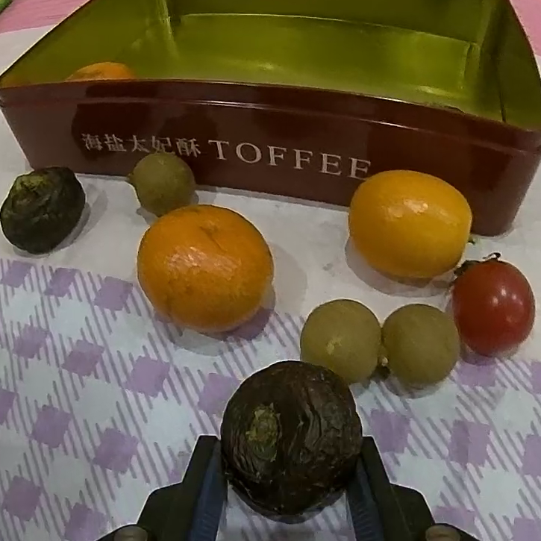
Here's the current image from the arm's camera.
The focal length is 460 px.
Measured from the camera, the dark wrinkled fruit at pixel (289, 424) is 4.1in away.
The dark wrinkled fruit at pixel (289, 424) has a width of 1.3in.
